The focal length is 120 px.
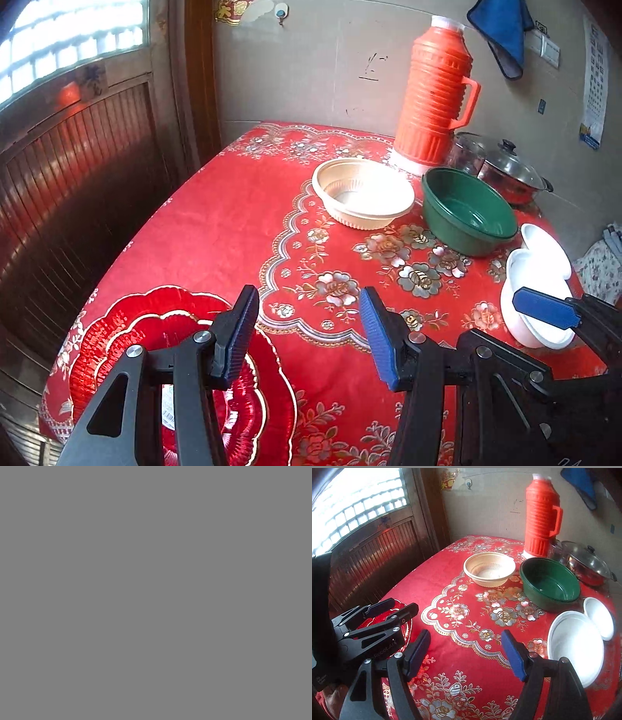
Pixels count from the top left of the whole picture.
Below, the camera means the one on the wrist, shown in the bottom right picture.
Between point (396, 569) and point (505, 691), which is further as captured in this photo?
point (396, 569)

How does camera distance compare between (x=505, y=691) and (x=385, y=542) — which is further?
(x=385, y=542)

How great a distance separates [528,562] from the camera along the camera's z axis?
284 mm

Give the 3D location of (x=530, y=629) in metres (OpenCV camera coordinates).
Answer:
(0.136, 0.064, 0.220)

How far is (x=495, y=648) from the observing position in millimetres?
208

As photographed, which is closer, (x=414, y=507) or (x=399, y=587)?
(x=399, y=587)

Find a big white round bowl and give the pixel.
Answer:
(575,646)

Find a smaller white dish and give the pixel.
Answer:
[599, 618]

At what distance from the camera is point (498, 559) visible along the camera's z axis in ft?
1.177

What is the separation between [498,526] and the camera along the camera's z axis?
1.824 feet

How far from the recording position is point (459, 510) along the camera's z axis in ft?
1.943

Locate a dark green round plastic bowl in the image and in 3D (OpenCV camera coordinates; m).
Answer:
[550, 582], at (0.261, -0.051, 0.297)

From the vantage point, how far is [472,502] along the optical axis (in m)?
0.510

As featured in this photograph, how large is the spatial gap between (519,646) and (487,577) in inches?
11.23

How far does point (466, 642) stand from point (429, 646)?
0.252ft

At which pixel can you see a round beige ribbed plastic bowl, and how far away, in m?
(489, 572), 0.368 m

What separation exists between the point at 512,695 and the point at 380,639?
20.7cm

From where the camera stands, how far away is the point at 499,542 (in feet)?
1.747

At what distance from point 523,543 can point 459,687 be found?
625 millimetres

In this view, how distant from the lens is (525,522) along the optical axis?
0.455 m

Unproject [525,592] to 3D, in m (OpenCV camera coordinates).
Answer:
(0.148, -0.016, 0.273)
